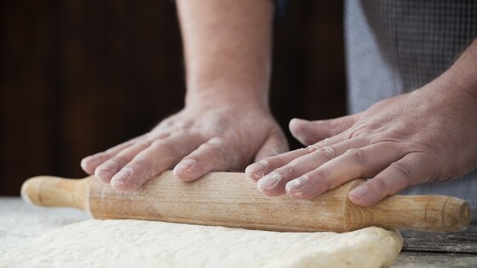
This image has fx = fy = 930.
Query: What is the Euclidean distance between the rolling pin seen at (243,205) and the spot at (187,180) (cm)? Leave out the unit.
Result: 6.6
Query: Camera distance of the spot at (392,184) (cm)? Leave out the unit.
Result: 74.8
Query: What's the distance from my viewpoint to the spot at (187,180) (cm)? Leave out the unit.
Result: 82.3
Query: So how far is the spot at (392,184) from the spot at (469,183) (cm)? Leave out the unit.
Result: 31.6
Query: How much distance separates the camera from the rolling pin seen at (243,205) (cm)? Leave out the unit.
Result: 78.2
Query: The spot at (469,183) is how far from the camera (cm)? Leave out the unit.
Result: 103.1
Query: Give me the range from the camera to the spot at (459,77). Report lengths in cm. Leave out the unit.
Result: 83.6
